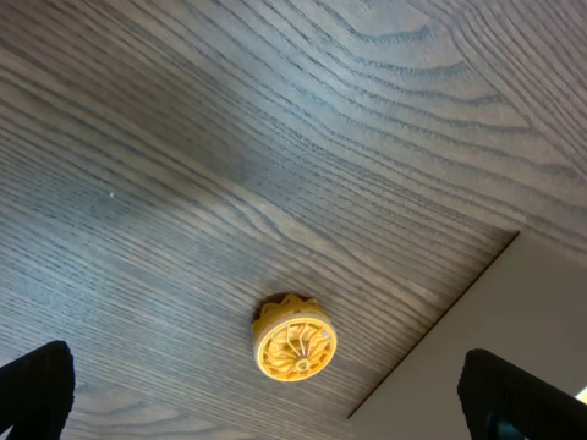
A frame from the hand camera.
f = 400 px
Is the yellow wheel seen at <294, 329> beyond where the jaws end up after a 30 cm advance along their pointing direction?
No
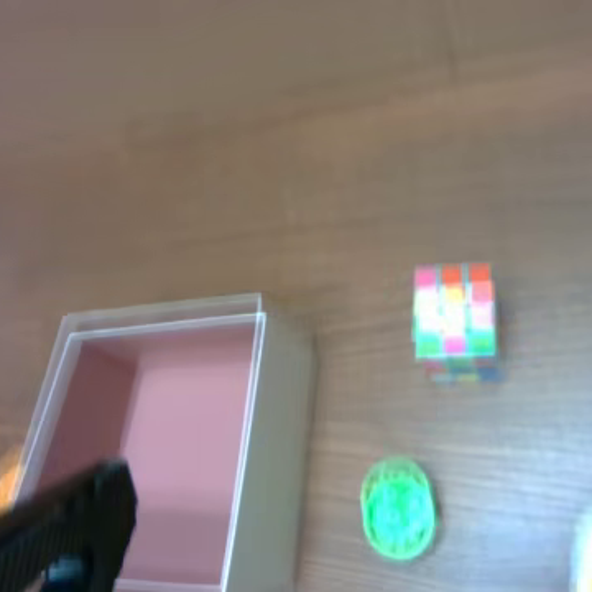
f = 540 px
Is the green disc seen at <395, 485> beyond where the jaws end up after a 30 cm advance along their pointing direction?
No
